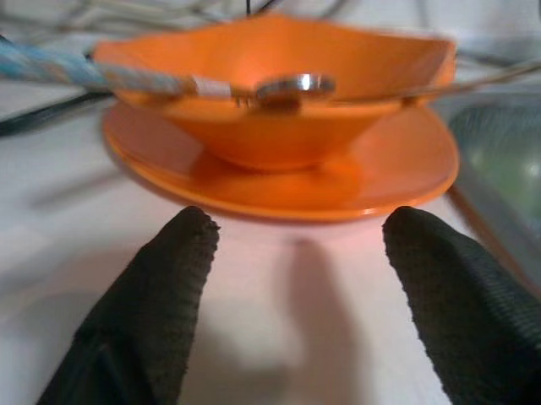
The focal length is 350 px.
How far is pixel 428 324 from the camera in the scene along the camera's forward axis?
0.255ft

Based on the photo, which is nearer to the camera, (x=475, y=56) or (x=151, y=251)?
(x=151, y=251)

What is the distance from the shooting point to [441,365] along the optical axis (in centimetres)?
7.2

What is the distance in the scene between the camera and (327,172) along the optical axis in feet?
0.637

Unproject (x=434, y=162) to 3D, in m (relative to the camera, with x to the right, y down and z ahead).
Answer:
(0.090, -0.023, 0.191)

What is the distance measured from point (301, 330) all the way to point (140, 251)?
7.1 centimetres

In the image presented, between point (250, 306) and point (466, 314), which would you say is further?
point (250, 306)

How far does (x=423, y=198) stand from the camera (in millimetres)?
161

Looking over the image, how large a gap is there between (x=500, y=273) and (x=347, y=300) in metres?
0.074

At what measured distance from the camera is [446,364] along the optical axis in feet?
0.230

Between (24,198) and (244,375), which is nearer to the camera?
(244,375)

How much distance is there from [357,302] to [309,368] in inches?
1.29

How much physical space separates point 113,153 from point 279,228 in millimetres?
132

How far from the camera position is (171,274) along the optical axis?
0.070 meters

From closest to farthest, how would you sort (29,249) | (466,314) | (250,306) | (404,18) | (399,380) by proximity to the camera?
(466,314) < (399,380) < (250,306) < (29,249) < (404,18)

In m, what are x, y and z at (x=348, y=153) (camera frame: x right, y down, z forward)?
(0.046, -0.031, 0.211)

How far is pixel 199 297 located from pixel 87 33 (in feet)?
1.283

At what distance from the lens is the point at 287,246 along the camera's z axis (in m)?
0.157

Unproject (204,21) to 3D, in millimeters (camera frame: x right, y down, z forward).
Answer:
(-73, -192, 356)

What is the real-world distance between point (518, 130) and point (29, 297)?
404mm

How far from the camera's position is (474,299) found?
0.062m

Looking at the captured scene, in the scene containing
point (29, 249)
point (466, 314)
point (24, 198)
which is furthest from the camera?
point (24, 198)

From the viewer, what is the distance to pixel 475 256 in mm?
69
